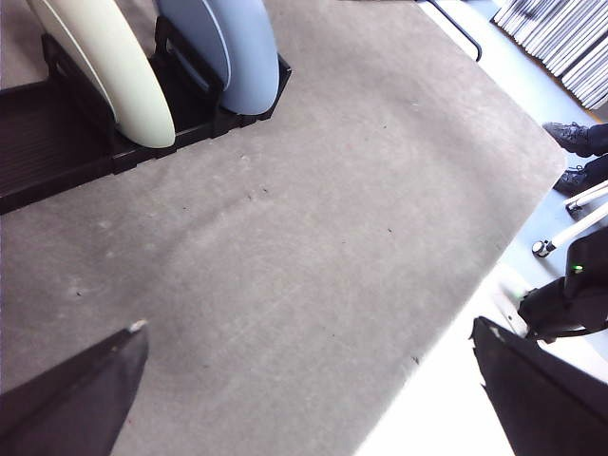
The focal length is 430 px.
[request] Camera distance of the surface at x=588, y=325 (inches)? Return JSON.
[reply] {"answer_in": 19.5}
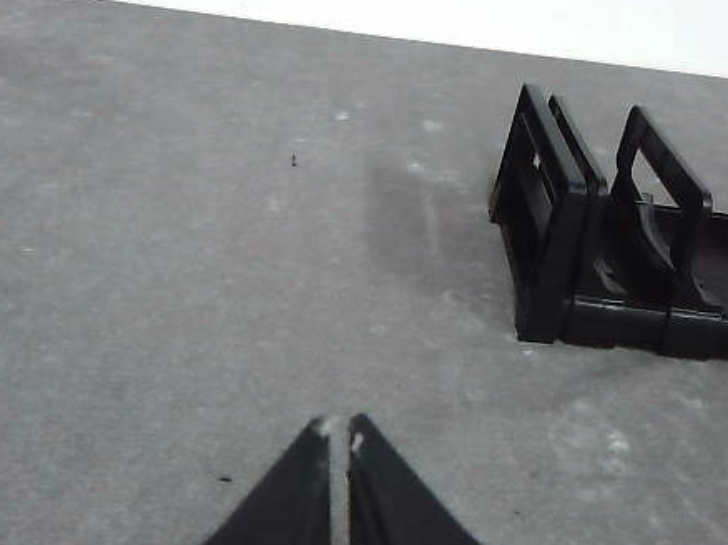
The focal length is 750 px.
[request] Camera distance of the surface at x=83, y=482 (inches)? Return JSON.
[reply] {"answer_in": 9.7}
